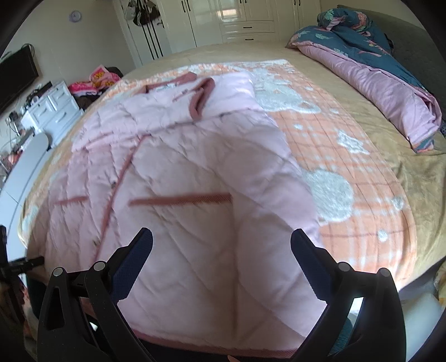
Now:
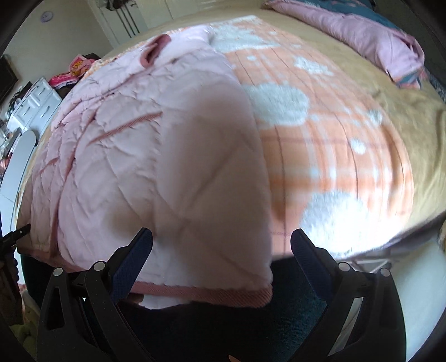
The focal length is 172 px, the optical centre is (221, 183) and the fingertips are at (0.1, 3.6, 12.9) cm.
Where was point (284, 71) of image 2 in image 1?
[330, 151]
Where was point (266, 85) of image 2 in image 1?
[318, 171]
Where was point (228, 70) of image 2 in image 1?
[289, 152]
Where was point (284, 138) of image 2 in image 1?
[335, 235]
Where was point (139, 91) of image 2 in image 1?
[188, 147]
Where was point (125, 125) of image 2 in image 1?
[186, 198]
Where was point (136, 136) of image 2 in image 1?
[206, 219]
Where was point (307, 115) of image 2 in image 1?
[352, 210]
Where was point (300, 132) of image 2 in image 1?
[346, 228]
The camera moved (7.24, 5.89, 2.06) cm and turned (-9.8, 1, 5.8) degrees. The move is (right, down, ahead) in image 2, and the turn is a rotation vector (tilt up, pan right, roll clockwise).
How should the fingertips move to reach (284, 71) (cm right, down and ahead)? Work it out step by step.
Same point in image 1: (330, 151)
Lens distortion: too large to triangulate
Depth: about 20.5 cm
Right of the camera: about 9.4 cm
Down from the camera: about -16.7 cm
From the fingertips = (right, down, depth) - fingertips = (9.4, -16.7, 20.5) - (0.1, 3.6, 12.9) = (9.3, -20.3, 7.6) cm
Between the fingers? no
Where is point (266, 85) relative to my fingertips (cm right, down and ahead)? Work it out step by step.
Same point in image 1: (318, 171)
Lens distortion: too large to triangulate
Depth: about 19.1 cm
Right of the camera: about 5.7 cm
Down from the camera: about -12.8 cm
From the fingertips = (right, down, depth) - fingertips = (5.7, -12.8, 19.1) - (0.1, 3.6, 12.9) = (5.6, -16.4, 6.2) cm
Between the fingers? no
